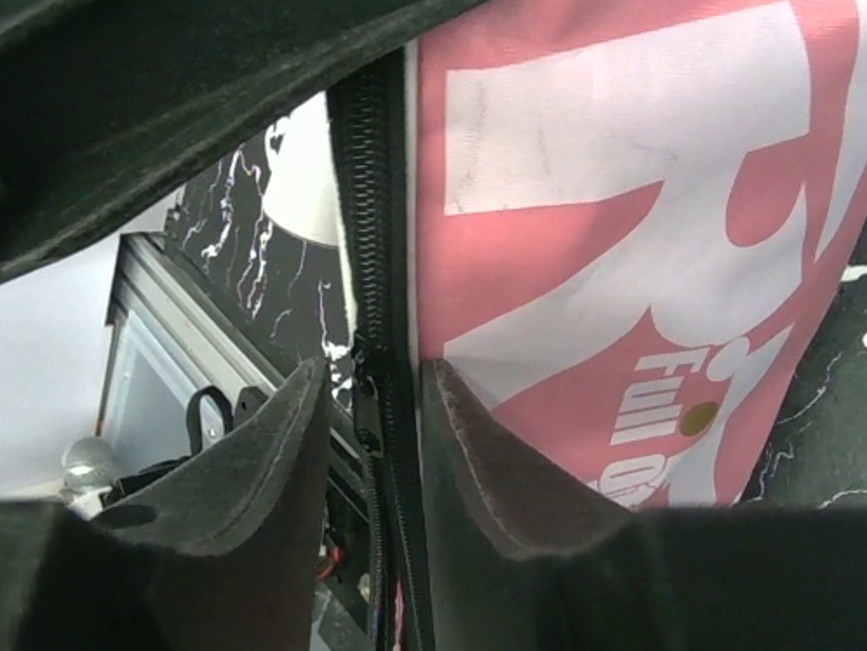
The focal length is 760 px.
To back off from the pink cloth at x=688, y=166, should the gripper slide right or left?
left
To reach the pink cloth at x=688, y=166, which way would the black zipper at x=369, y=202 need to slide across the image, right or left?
right
